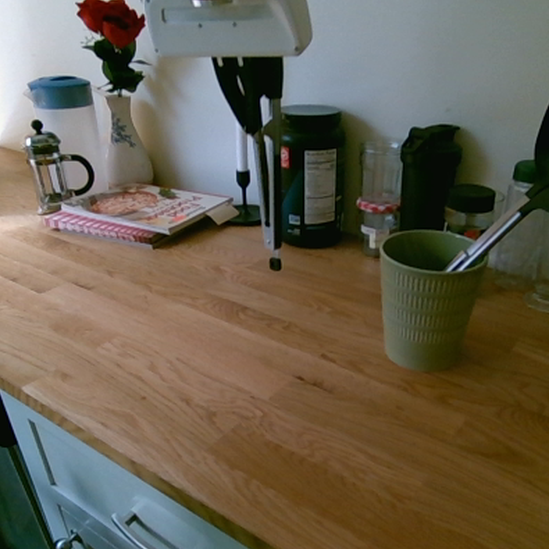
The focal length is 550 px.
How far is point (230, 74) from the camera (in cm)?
66.1
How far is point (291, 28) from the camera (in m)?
0.58
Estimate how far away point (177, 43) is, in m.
0.65
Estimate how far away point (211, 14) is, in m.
0.61
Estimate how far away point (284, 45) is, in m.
0.60
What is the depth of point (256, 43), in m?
0.61
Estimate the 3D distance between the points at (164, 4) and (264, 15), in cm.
12.6
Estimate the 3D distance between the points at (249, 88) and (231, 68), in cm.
3.0
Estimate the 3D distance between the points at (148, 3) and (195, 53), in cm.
7.2
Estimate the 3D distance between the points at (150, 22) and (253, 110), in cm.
15.2
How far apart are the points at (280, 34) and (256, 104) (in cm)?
11.3
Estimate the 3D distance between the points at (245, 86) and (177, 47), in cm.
9.2
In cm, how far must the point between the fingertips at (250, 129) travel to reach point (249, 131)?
1.3
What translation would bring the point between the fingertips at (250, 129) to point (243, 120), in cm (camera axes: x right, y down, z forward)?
-0.7, -0.6, -1.8
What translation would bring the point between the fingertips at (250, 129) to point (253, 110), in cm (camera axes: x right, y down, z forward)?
0.6, -1.5, -2.5
